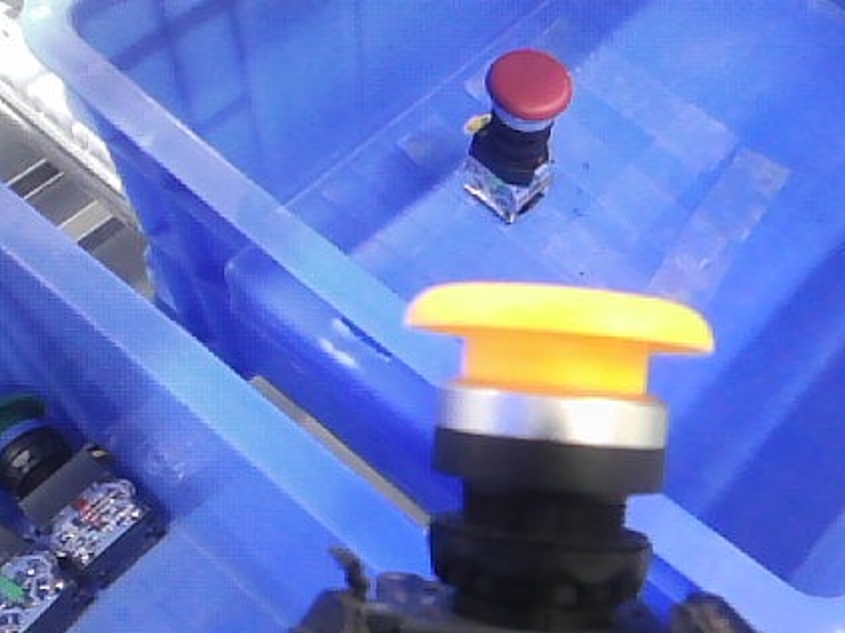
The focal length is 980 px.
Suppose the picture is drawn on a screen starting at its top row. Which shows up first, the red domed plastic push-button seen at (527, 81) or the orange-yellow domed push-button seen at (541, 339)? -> the red domed plastic push-button
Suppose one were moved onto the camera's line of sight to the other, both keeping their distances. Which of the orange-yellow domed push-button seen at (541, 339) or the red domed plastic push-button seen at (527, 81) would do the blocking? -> the orange-yellow domed push-button
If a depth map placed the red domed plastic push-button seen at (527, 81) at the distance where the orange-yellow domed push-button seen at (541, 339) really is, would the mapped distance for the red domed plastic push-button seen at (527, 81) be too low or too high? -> too low
